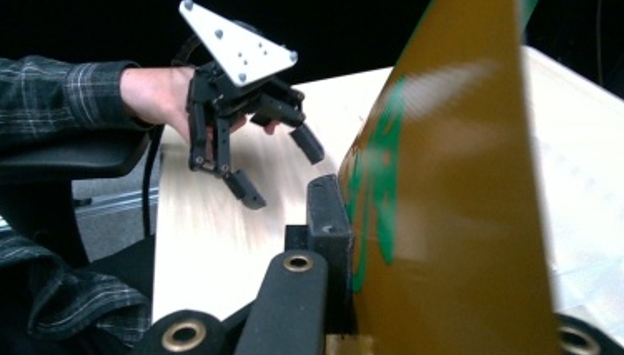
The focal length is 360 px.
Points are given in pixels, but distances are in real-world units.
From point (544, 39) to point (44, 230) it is 59.3 inches.
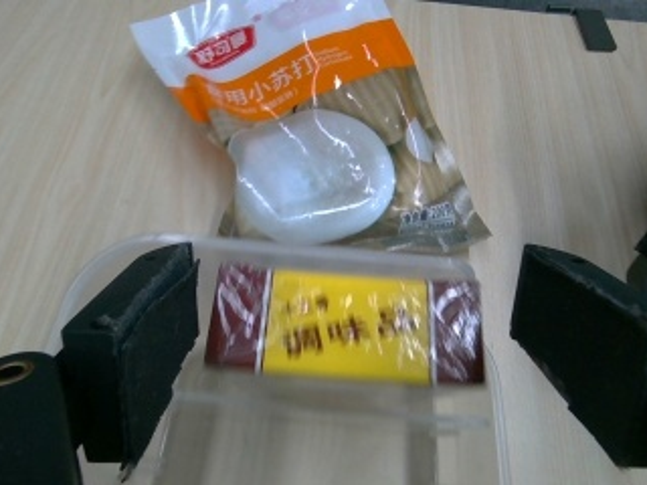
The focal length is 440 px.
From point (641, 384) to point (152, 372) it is 3.0 inches.
